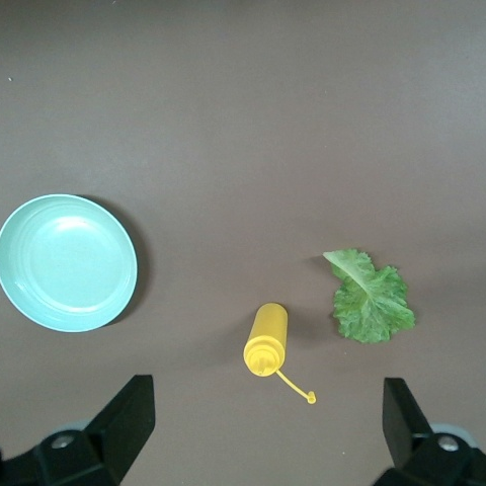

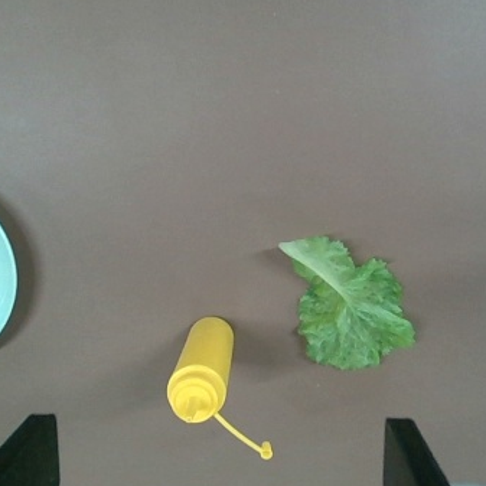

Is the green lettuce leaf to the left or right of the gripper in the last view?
right

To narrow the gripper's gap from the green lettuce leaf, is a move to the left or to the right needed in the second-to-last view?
right

